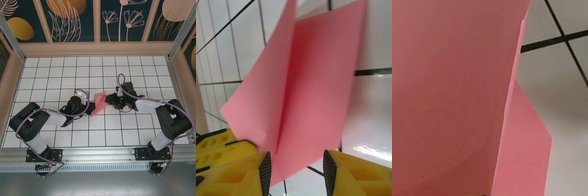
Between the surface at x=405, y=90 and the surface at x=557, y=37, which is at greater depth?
the surface at x=557, y=37
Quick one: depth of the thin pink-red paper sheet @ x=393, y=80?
0.154 m
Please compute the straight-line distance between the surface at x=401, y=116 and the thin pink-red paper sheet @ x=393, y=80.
0.015 m
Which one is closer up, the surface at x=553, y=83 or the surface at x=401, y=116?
the surface at x=401, y=116
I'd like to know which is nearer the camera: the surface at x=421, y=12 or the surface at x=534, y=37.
the surface at x=421, y=12
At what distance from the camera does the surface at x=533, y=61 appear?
0.219 m
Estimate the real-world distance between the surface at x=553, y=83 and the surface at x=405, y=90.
0.096 m
